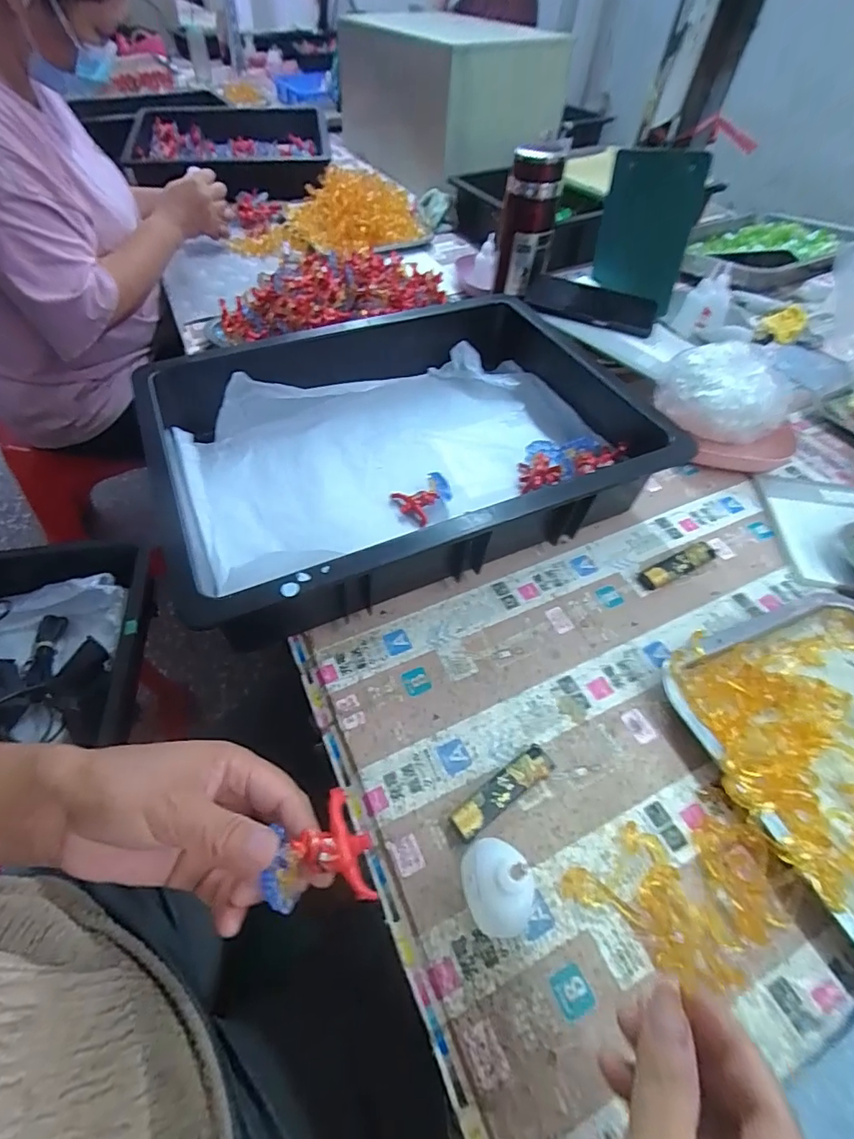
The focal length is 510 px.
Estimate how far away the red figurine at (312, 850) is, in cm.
25.5
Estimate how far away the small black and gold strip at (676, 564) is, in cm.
46.6
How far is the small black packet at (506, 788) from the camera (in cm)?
34.1
